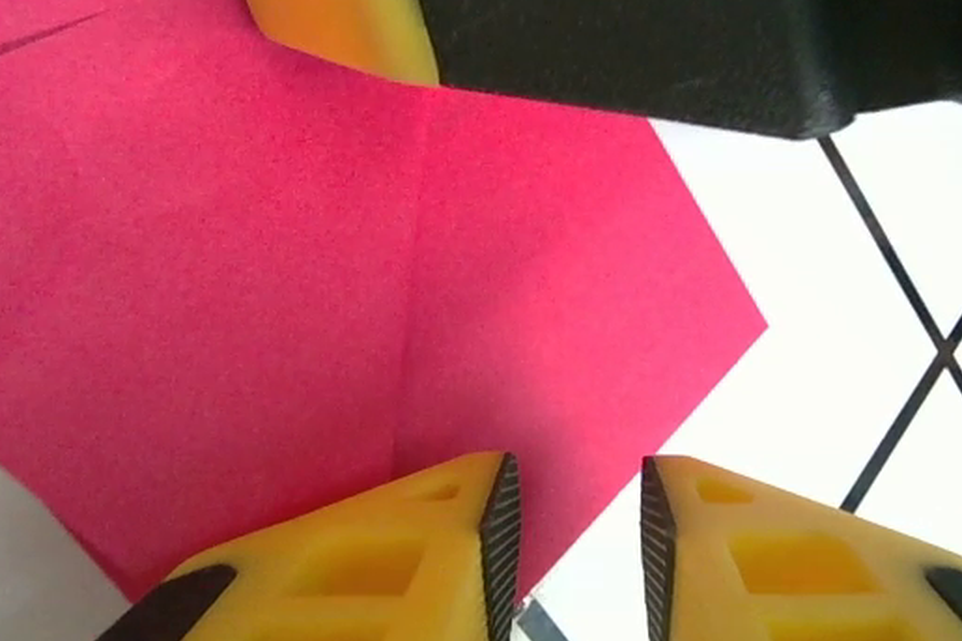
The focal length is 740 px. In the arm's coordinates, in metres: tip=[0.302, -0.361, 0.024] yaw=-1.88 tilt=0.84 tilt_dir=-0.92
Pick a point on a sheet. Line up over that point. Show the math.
Sheet: pixel (256, 253)
Where the gripper would land: (528, 475)
Offset right in the picture ≈ -0.039 m
Offset up in the picture ≈ 0.029 m
Picture right, in the arm's axes = (cos(yaw), sin(yaw)) = (cos(-1.88), sin(-1.88)) = (-0.304, -0.953)
Picture up, in the arm's axes = (-sin(yaw), cos(yaw)) = (0.953, -0.304)
Move = offset right * picture right + offset up * picture up = -0.039 * (-0.304, -0.953) + 0.029 * (0.953, -0.304) = (0.039, 0.028) m
Target = tip + move = (0.302, -0.361) + (0.039, 0.028) = (0.341, -0.333) m
Length of the move = sqrt(0.039^2 + 0.028^2) = 0.048 m
Already lined up (within 0.02 m)? 0.048 >= 0.02, so no
